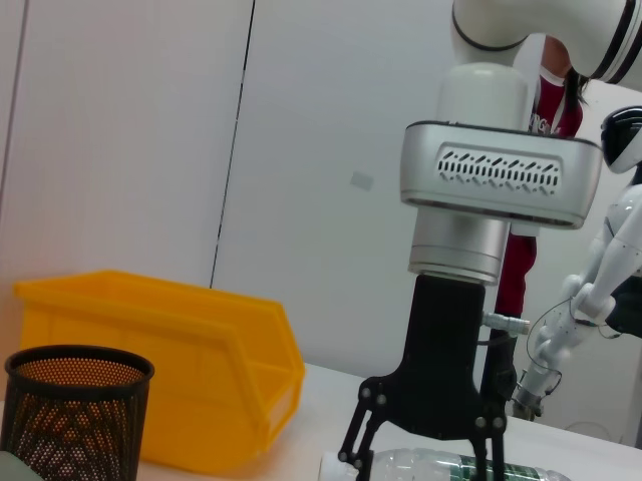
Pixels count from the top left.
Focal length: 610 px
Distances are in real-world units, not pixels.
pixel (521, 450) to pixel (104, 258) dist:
18.7 in.
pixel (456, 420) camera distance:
13.3 in.
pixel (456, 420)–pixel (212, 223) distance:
23.3 in.
